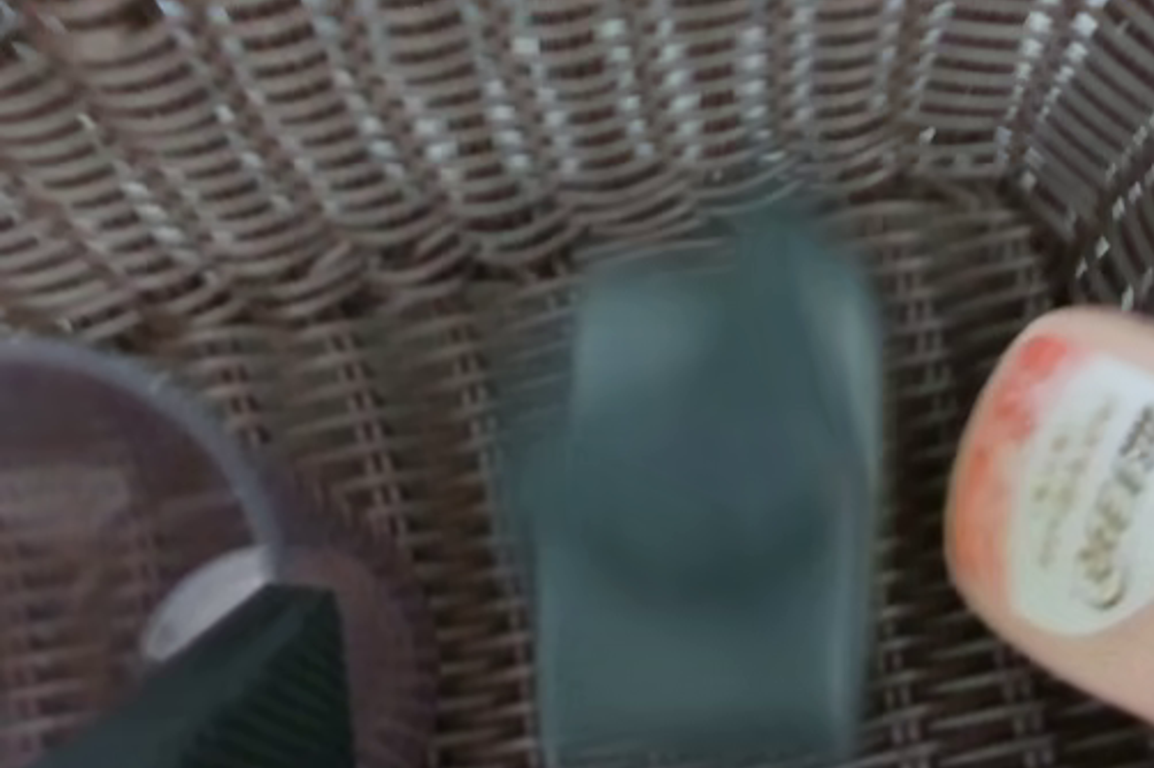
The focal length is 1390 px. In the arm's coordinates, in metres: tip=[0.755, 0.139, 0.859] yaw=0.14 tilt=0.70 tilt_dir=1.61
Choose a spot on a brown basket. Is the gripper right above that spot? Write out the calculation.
Brown basket: at (1090, 3)
Going straight down, the gripper lands at: (708, 665)
Offset right in the picture ≈ 0.060 m
Offset up in the picture ≈ 0.102 m
Picture right, in the arm's axes = (cos(yaw), sin(yaw)) = (cos(0.14), sin(0.14)) = (0.990, 0.140)
Picture up, in the arm's axes = (-sin(yaw), cos(yaw)) = (-0.140, 0.990)
Move = offset right × picture right + offset up × picture up = 0.060 × (0.990, 0.140) + 0.102 × (-0.140, 0.990) = (0.045, 0.109) m
Target = tip + move = (0.755, 0.139) + (0.045, 0.109) = (0.800, 0.248) m
Length of the move = √(0.045² + 0.109²) = 0.118 m
Lined up (within 0.02 m)? 0.118 ≥ 0.02, so no
